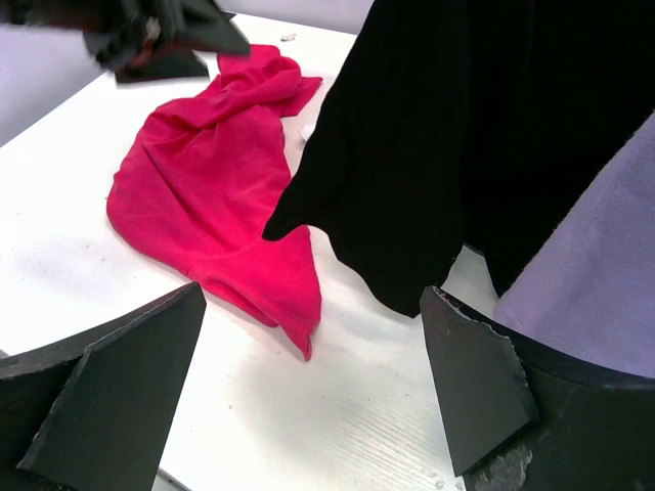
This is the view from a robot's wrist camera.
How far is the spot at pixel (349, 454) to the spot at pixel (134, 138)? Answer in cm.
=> 53.7 cm
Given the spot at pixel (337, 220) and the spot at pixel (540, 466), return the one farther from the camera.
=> the spot at pixel (337, 220)
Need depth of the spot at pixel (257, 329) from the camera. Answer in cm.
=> 40.5 cm
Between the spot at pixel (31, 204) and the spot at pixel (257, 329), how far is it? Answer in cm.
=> 39.1 cm
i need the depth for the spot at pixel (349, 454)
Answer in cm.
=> 33.2 cm
